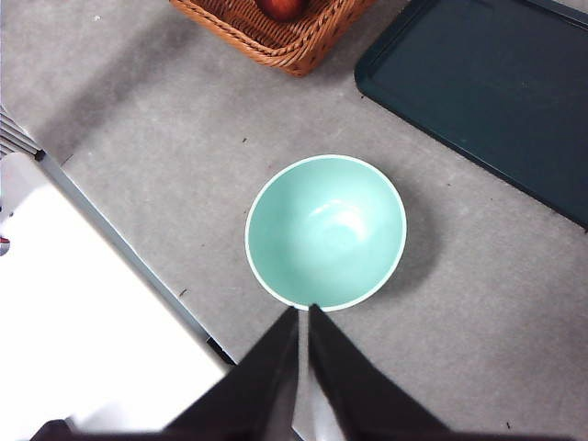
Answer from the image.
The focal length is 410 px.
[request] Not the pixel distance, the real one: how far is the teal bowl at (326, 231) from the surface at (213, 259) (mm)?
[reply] around 108 mm
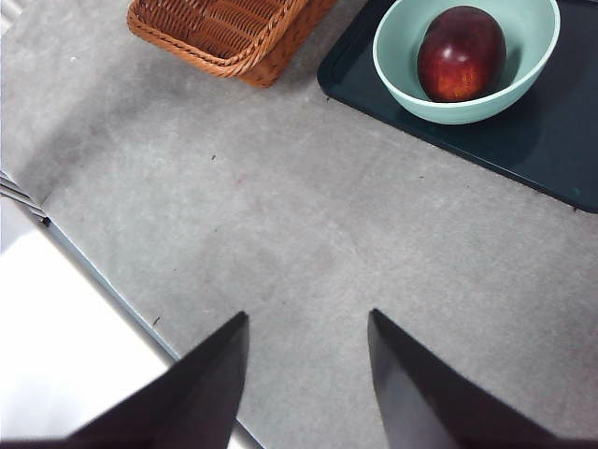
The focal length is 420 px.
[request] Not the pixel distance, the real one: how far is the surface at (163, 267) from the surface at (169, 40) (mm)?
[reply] around 212 mm
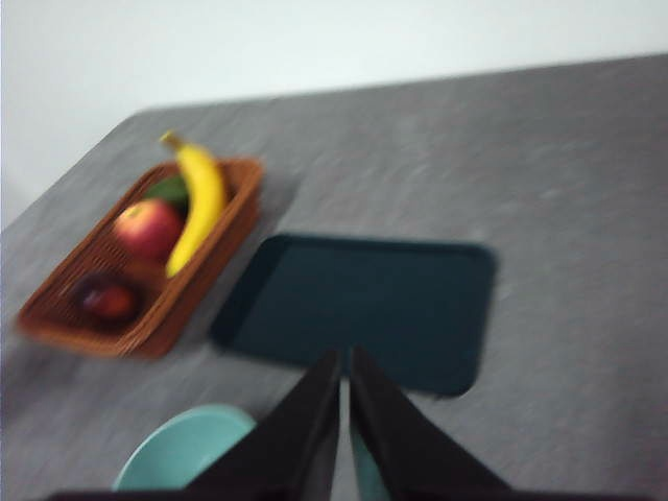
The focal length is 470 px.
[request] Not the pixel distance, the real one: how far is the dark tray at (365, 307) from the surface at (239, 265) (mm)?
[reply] around 181 mm
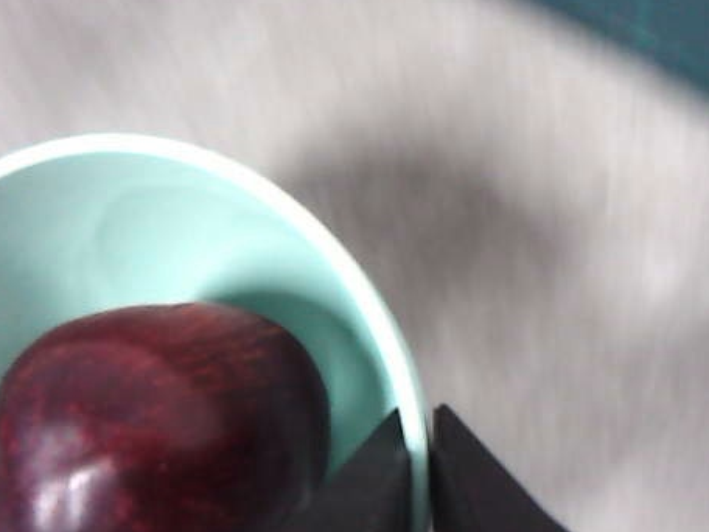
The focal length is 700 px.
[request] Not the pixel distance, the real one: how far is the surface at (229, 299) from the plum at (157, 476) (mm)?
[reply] around 58 mm
